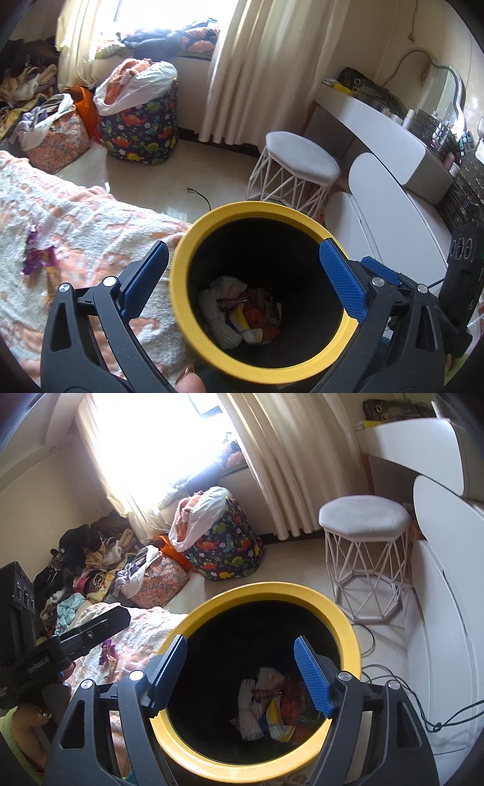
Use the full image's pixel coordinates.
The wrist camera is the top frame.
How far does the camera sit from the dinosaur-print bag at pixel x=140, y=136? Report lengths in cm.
88.5 cm

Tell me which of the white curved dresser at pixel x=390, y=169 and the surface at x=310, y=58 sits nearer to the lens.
the white curved dresser at pixel x=390, y=169

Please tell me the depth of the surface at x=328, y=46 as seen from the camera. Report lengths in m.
0.772 m

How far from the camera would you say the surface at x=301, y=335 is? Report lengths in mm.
253 mm

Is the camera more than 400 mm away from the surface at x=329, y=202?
yes

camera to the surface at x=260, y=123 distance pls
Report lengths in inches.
47.2 in

